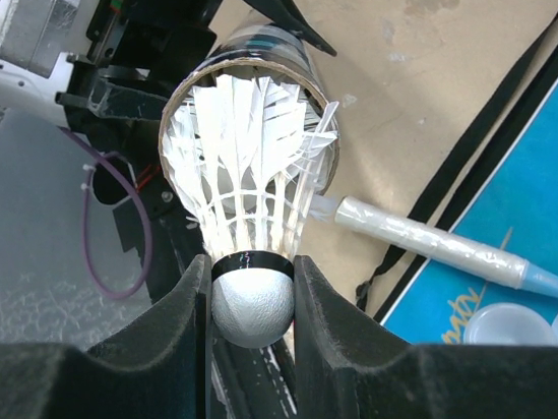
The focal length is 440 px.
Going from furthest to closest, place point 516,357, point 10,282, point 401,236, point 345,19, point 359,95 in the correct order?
point 10,282 > point 345,19 > point 359,95 > point 401,236 > point 516,357

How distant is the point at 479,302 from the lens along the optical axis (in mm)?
369

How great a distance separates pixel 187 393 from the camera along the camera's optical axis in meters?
0.074

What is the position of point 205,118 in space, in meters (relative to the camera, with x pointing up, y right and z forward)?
(0.030, -0.025, 0.148)

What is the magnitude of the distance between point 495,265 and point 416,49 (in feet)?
0.843

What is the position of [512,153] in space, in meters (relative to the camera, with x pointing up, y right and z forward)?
(0.050, 0.209, 0.403)

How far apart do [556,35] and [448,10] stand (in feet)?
0.368

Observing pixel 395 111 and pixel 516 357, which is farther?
pixel 395 111

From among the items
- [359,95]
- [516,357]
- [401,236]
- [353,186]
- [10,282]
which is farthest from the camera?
[10,282]

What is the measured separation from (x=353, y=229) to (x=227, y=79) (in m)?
0.286

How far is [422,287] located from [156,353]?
352mm

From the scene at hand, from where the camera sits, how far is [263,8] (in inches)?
9.97

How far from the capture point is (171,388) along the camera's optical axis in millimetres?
61

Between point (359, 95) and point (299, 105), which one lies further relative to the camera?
point (359, 95)

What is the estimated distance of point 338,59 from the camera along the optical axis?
52.0 cm

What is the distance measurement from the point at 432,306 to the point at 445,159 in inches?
5.66

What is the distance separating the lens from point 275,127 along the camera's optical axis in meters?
0.147

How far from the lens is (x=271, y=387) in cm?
41.3

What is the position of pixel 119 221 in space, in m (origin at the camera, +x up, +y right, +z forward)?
(-0.015, -0.201, 0.546)

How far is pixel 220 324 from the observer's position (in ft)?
0.427

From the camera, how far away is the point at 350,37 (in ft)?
1.723

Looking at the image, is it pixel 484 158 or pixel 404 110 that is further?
pixel 404 110

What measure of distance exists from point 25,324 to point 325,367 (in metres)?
0.598
